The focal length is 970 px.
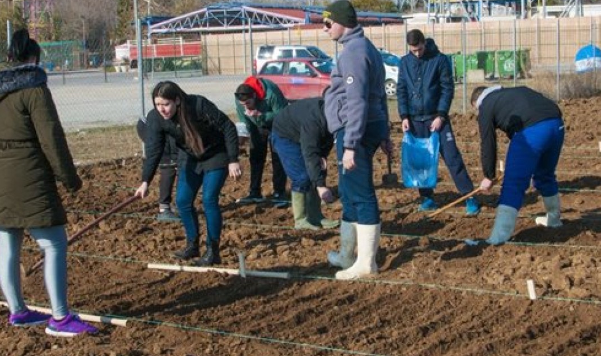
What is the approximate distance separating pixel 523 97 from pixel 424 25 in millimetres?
37635

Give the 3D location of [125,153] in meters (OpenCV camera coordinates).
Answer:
(-2.60, -0.36, 14.43)

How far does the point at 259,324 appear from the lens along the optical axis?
6197 mm

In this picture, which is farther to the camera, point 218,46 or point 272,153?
point 218,46

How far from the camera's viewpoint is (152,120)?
755cm

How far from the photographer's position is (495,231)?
7739 millimetres

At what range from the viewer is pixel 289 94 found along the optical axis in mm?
24678

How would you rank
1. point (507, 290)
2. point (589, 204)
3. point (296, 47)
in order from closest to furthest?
point (507, 290) < point (589, 204) < point (296, 47)

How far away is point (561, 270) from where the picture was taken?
690 cm

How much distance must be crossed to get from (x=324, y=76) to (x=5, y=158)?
62.9ft

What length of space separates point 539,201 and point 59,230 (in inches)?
221

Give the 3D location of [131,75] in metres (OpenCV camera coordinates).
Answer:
(-7.34, -4.46, 42.21)

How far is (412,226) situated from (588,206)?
1.96 meters

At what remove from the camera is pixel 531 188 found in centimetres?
1032

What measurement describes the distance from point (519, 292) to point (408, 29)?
32.5 metres

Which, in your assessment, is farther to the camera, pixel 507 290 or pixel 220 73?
pixel 220 73

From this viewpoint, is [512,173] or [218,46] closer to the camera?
[512,173]

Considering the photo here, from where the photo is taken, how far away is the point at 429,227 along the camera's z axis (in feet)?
28.8

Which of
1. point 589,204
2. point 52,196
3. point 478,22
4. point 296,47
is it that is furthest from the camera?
point 478,22

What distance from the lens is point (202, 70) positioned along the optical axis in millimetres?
46786

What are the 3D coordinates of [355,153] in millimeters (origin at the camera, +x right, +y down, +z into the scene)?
(372, -165, 6587)

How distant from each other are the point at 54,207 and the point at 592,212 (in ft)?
18.4

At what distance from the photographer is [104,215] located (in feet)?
25.0
